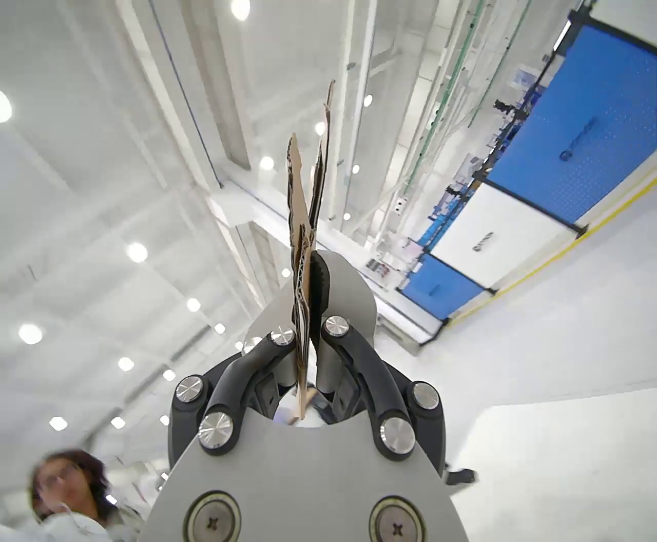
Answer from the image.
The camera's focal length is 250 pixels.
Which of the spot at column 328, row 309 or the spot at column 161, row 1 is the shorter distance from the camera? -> spot at column 328, row 309
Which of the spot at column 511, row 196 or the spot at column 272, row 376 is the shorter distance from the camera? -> spot at column 272, row 376
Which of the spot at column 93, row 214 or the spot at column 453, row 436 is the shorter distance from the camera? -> spot at column 453, row 436
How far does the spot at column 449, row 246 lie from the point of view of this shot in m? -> 3.41
